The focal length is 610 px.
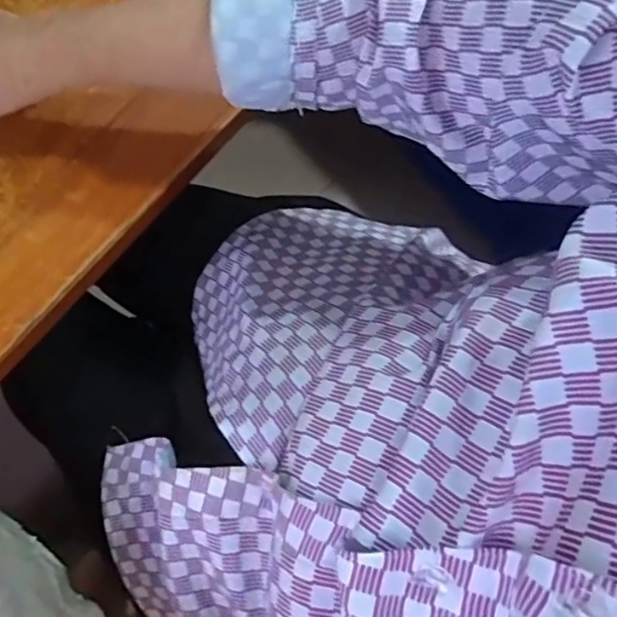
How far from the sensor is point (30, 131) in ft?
1.300

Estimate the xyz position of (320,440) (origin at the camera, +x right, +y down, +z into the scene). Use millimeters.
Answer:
(3, 63, 306)

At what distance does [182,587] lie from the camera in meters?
0.361

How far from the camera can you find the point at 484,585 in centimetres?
24.0

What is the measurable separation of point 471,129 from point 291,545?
21.7 cm

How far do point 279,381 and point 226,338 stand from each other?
73 millimetres

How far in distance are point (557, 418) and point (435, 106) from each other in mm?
159

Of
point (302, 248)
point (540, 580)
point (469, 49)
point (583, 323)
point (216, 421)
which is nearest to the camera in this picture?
point (540, 580)

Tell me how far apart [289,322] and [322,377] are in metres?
0.057

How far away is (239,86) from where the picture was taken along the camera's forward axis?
1.053 ft

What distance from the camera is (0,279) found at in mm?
366

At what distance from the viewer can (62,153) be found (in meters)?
0.393

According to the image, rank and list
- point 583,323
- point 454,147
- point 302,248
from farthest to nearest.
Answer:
point 302,248 > point 454,147 > point 583,323

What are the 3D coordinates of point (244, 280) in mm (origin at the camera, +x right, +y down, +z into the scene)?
(-47, -20, 419)

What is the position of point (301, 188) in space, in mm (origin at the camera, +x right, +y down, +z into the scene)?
(-20, -210, 1051)

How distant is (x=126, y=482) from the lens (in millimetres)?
428

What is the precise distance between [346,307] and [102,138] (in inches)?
8.10

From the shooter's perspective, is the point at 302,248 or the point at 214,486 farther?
the point at 302,248

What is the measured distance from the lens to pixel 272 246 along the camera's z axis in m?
0.453

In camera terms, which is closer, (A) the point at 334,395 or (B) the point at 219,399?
(A) the point at 334,395

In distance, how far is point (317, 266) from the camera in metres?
0.431

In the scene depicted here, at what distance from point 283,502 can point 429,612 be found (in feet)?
0.263
